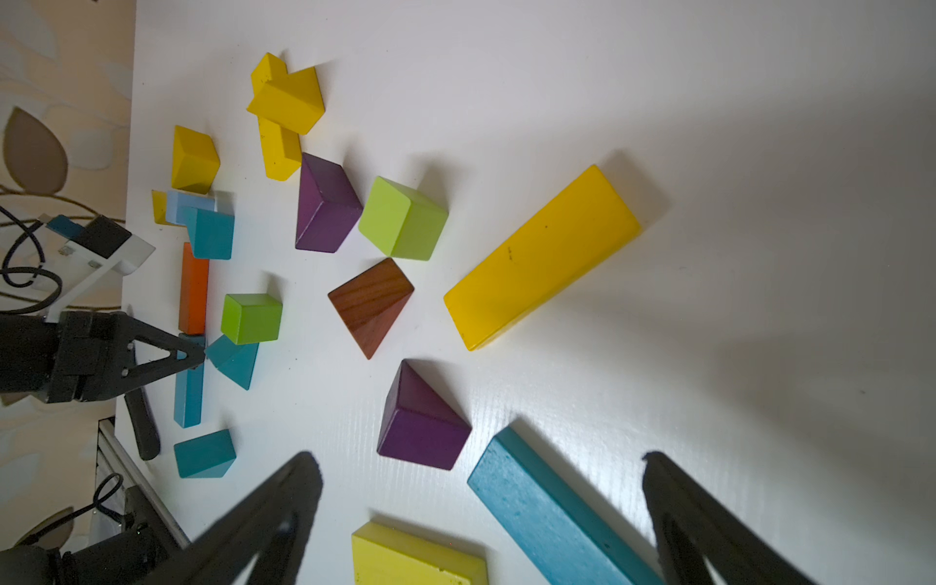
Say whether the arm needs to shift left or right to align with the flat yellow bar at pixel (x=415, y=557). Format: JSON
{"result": "left"}

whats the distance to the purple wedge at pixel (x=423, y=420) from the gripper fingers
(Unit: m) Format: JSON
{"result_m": 0.073}

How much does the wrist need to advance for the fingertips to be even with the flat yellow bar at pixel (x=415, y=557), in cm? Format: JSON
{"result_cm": 3.3}

